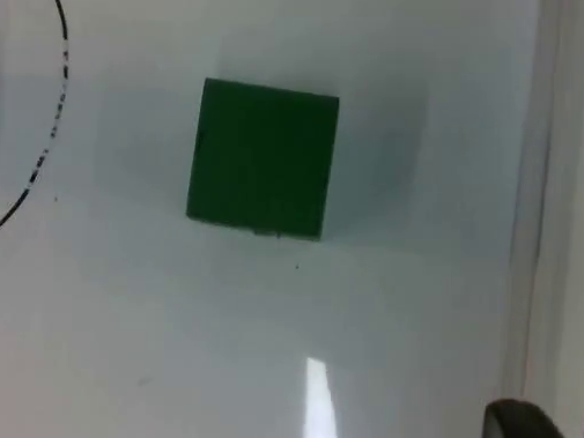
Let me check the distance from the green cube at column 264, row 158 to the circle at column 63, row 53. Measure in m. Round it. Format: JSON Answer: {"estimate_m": 0.12}
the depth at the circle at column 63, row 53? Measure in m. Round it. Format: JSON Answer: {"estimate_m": 0.30}
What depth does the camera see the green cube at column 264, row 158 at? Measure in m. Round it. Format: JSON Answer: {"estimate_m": 0.24}
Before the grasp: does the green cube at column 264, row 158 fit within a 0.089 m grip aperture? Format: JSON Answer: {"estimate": true}
